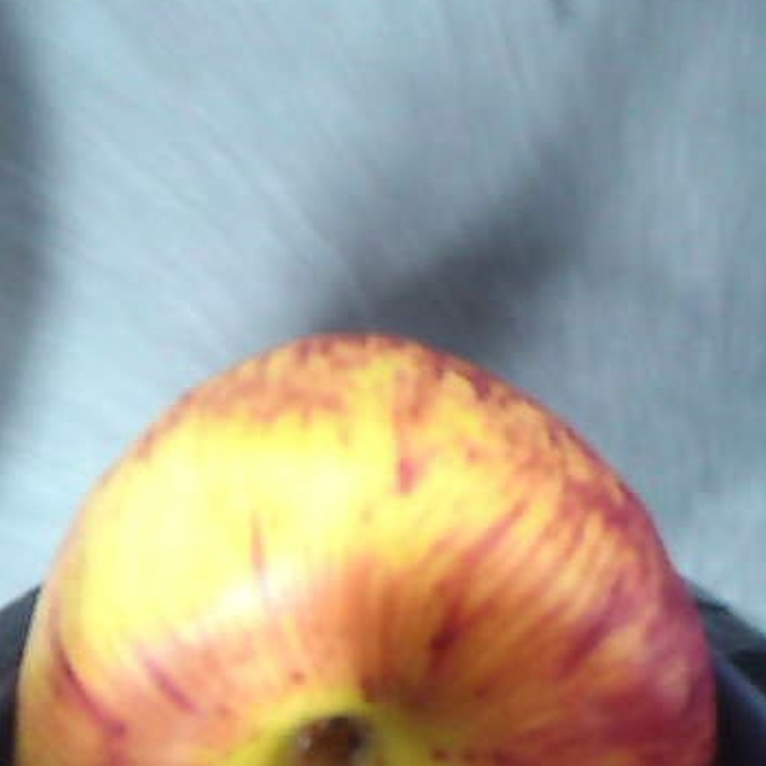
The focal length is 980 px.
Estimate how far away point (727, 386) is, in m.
0.168
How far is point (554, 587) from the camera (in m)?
0.079
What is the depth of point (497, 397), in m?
0.089
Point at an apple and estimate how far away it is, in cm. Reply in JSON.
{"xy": [370, 653], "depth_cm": 7.8}
